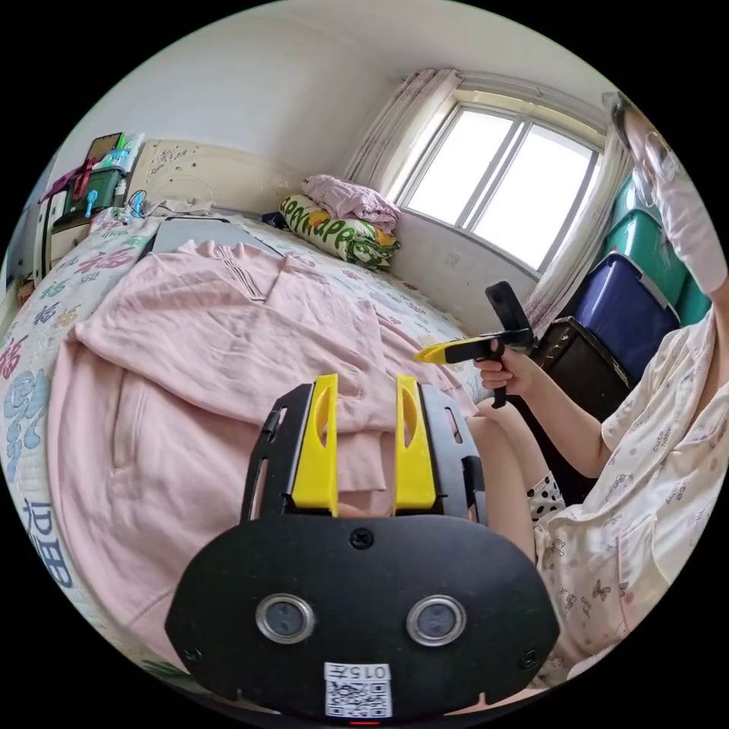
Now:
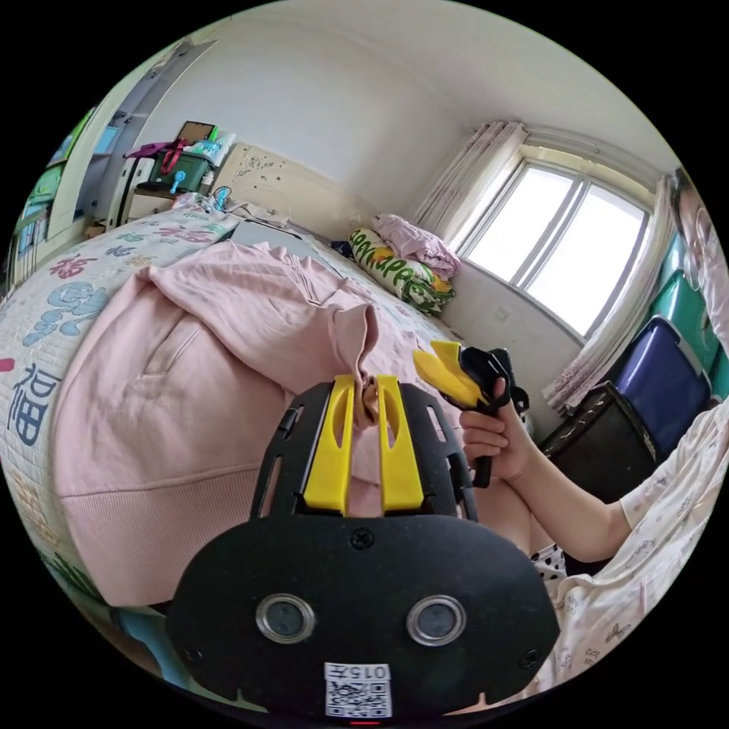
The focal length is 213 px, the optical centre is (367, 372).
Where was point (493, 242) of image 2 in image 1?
[431, 187]
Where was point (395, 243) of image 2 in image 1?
[329, 204]
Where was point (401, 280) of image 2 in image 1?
[343, 242]
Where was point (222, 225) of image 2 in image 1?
[142, 234]
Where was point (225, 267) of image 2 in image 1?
[151, 292]
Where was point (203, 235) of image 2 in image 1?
[124, 254]
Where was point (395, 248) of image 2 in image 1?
[330, 209]
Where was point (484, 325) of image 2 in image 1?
[435, 272]
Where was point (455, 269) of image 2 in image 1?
[397, 220]
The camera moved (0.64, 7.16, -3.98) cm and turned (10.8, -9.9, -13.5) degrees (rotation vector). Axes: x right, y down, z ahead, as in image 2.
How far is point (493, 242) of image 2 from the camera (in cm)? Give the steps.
In image 1: (431, 187)
Lens distortion: too large to triangulate
Estimated depth ≈ 245.1 cm
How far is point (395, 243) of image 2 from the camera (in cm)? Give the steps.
In image 1: (329, 204)
Lens distortion: too large to triangulate
Estimated depth ≈ 221.0 cm
